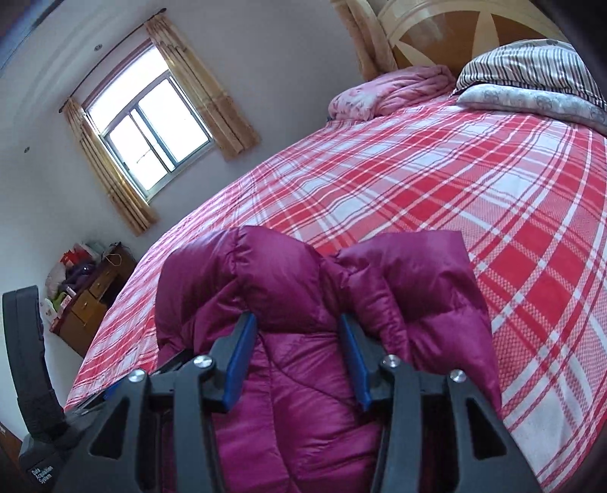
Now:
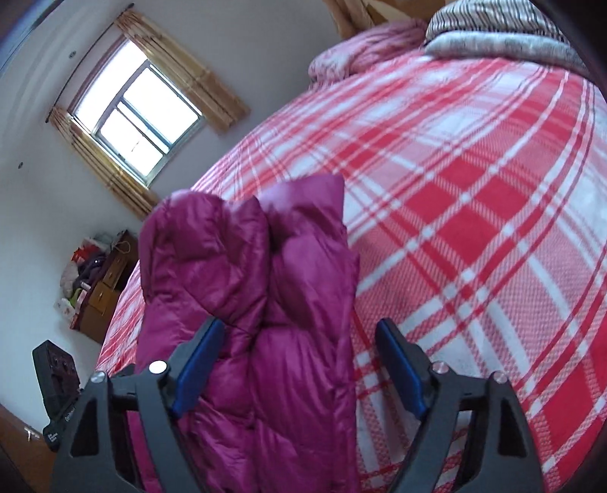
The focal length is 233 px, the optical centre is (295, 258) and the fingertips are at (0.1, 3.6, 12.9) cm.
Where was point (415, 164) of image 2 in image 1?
[489, 223]
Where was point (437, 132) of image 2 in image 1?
[499, 192]
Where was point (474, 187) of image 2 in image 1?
[547, 253]
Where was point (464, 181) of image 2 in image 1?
[538, 246]
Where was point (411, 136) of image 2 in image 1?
[474, 192]
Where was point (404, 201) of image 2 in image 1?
[489, 263]
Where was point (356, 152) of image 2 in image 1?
[416, 201]
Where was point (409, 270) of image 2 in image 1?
[510, 334]
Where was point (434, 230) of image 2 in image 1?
[524, 295]
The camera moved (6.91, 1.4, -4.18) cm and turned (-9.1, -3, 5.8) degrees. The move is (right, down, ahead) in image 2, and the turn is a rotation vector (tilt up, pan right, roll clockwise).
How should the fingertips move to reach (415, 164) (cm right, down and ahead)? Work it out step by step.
Match in image 1: (489, 223)
Lens distortion: too large to triangulate
Estimated depth ≈ 19.2 cm
Right of the camera ≈ 11.7 cm
Down from the camera ≈ -9.2 cm
Offset = (right, down, depth) - fingertips = (11.7, -9.2, 19.2) - (0.1, 3.6, 12.9) = (11.6, -12.8, 6.3) cm
Is that point where the fingertips would close? no
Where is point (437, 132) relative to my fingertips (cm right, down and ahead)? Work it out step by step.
Match in image 1: (499, 192)
Lens distortion: too large to triangulate
Estimated depth ≈ 19.6 cm
Right of the camera ≈ 15.9 cm
Down from the camera ≈ -14.1 cm
Offset = (right, down, depth) - fingertips = (15.9, -14.1, 19.6) - (0.1, 3.6, 12.9) = (15.8, -17.7, 6.7) cm
Is that point where the fingertips would close? no
